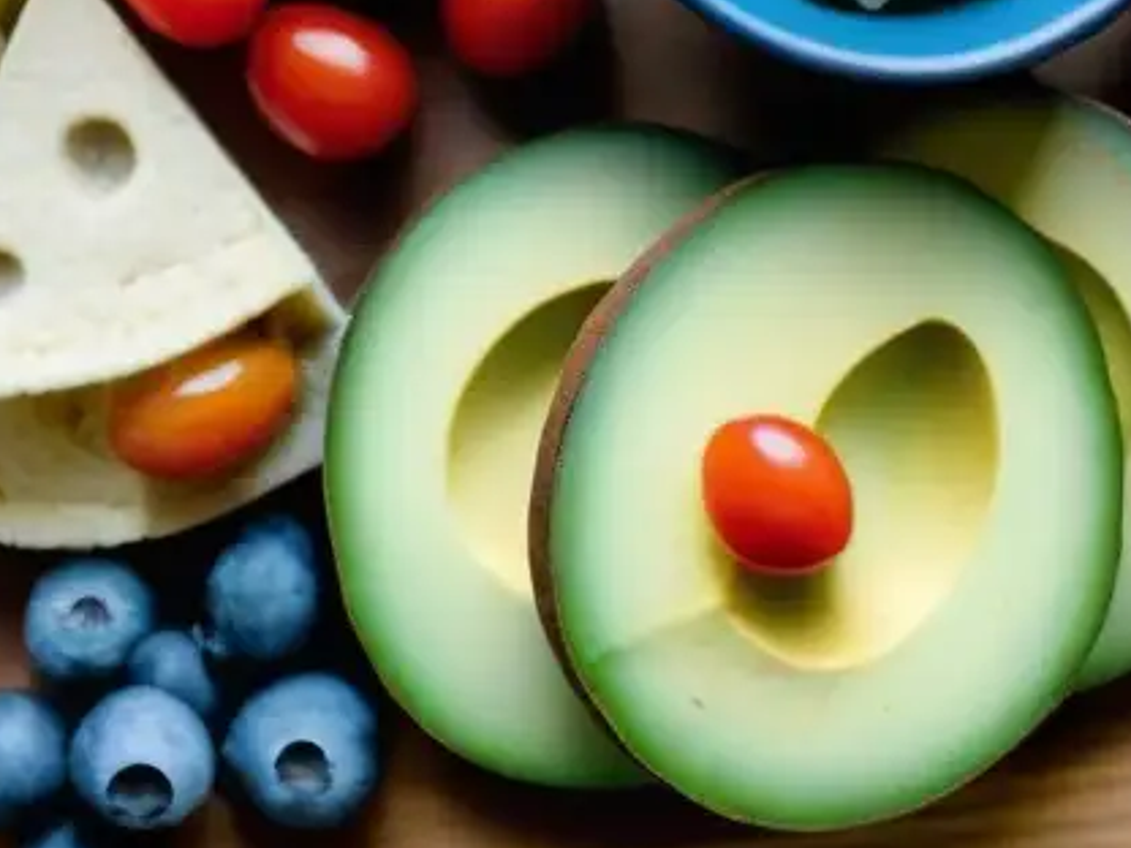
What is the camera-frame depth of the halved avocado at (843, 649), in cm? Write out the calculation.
Edges: (826, 164), (826, 830)
True size across the line of sight ≈ 9.3 cm
Apparent size = 830 − 164 = 666 px
Focal length ≈ 2730 px
Depth = focal length × true size / apparent size = 2730 × 9.3 / 666 = 38.1 cm
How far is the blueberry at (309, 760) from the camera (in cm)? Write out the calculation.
Edges: (300, 673), (299, 831)
True size across the line of sight ≈ 2.3 cm
Apparent size = √((300 − 299)² + (831 − 673)²) = 158 px
Depth = focal length × true size / apparent size = 2730 × 2.3 / 158 = 39.7 cm
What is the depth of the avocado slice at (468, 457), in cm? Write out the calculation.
Edges: (579, 131), (484, 772)
True size across the line of sight ≈ 9.4 cm
Apparent size = √((579 − 484)² + (772 − 131)²) = 648 px
Depth = focal length × true size / apparent size = 2730 × 9.4 / 648 = 39.6 cm
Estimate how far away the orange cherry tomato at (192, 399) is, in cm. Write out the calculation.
Edges: (110, 449), (300, 367)
True size across the line of sight ≈ 3.0 cm
Apparent size = √((300 − 110)² + (449 − 367)²) = 207 px
Depth = focal length × true size / apparent size = 2730 × 3.0 / 207 = 39.6 cm
